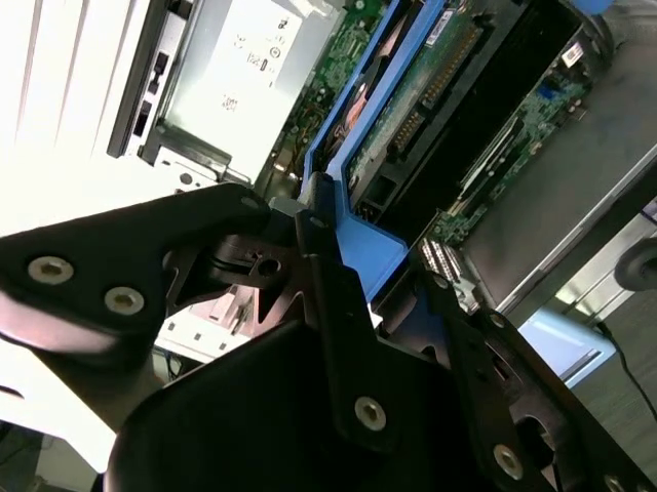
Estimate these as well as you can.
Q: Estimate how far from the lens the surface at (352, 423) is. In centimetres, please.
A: 6.3 centimetres from the camera.
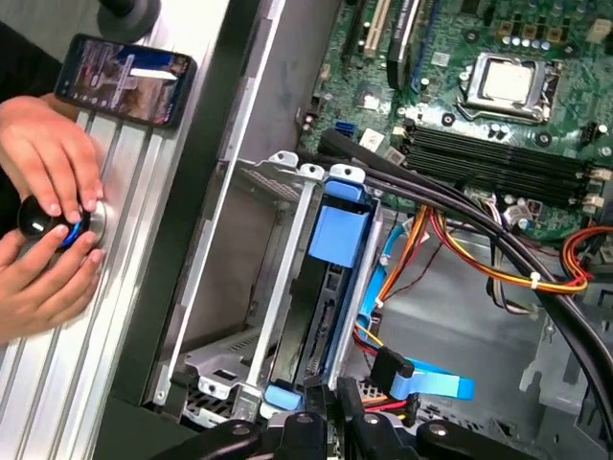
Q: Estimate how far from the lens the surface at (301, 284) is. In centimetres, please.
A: 19.0 centimetres from the camera.
